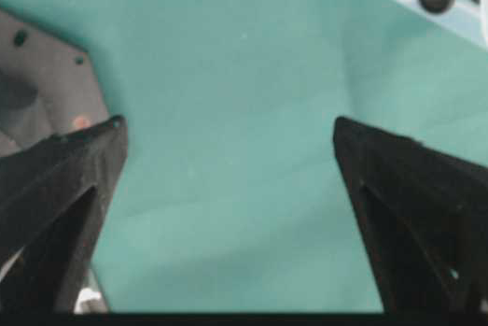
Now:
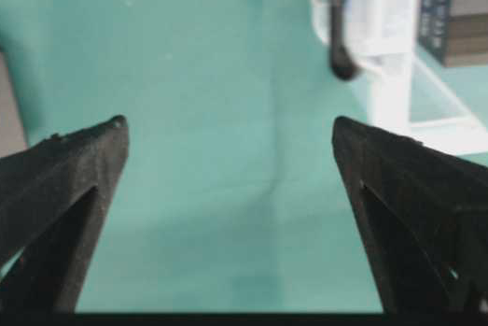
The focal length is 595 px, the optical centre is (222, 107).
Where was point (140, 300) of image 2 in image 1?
[239, 298]
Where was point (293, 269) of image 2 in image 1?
hidden
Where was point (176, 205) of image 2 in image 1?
[265, 189]
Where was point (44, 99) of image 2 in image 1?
[128, 99]
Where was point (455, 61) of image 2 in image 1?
out of view
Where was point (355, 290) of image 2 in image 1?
hidden
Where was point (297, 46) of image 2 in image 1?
[363, 7]
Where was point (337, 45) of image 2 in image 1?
out of view
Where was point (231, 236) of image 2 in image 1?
[322, 215]
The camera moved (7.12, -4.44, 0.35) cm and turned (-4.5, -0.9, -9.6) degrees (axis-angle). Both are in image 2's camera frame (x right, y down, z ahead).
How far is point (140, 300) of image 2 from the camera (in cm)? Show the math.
In image 1: (239, 298)
Lens distortion: small
Corrected for the turn = (239, 298) rotated by (4.5, 0.9, 9.6) degrees = (220, 249)
Disparity in x = 220 - 140 = 80 px
Pixels from centre = 220 - 222 = -2 px
Depth = (focal length * move right - pixels from centre * move ahead) / disparity = (595 * 7.12 - (-2) * 0.35) / 80 = (4236.4 - (-0.7)) / 80 = 4237.1 / 80 = 53.0 cm
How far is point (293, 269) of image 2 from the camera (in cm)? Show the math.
In image 1: hidden, so can't triangulate
Depth: about 52.6 cm
